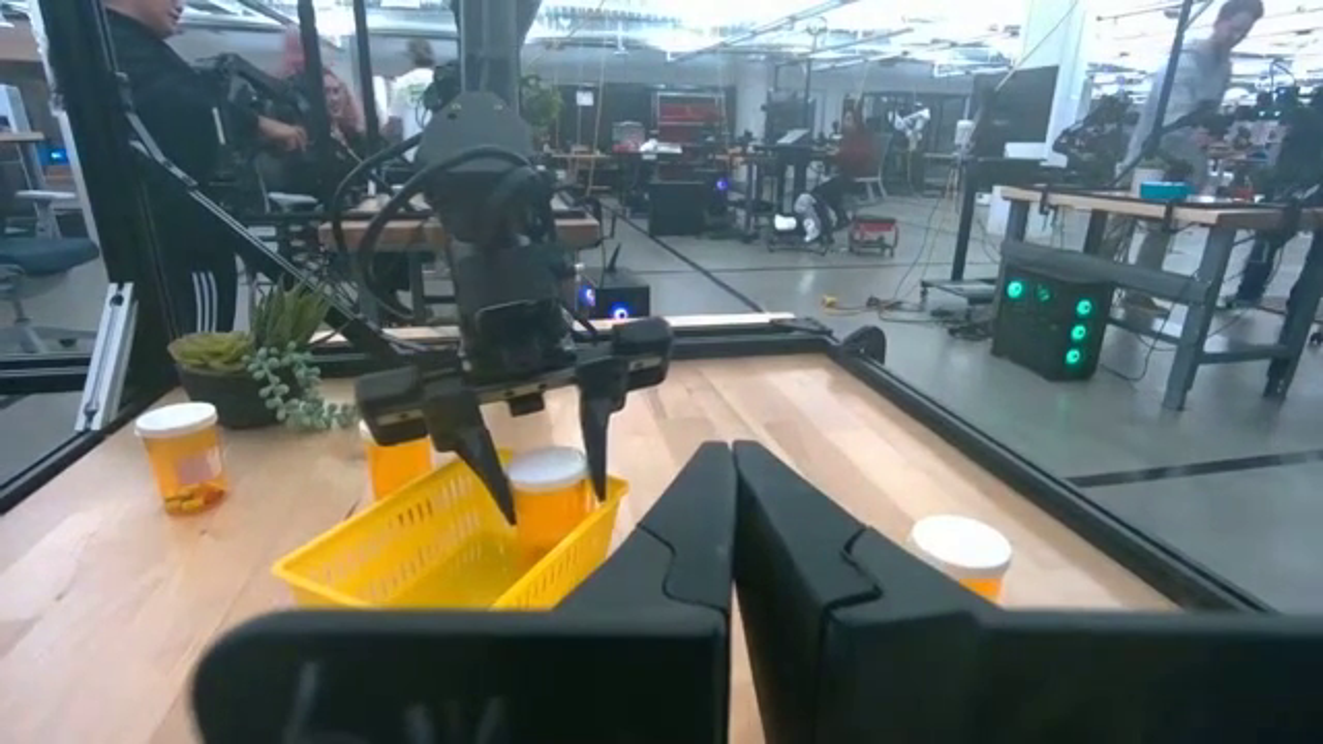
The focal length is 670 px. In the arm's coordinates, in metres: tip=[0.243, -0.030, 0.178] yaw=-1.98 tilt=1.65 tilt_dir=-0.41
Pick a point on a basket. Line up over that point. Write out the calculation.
Basket: pixel (447, 548)
Spot straight below the gripper: below the picture
Gap right in the picture ≈ -0.137 m
Gap up in the picture ≈ 0.247 m
Picture right, in the arm's axes = (cos(yaw), sin(yaw)) = (cos(-1.98), sin(-1.98)) = (-0.398, -0.917)
Picture up, in the arm's axes = (-sin(yaw), cos(yaw)) = (0.917, -0.398)
Move = gap right × picture right + gap up × picture up = -0.137 × (-0.398, -0.917) + 0.247 × (0.917, -0.398) = (0.281, 0.027) m
Target = tip + move = (0.243, -0.030) + (0.281, 0.027) = (0.524, -0.003) m
Distance to move = √(0.281² + 0.027²) = 0.282 m
Already lined up (within 0.02 m)? 0.282 ≥ 0.02, so no
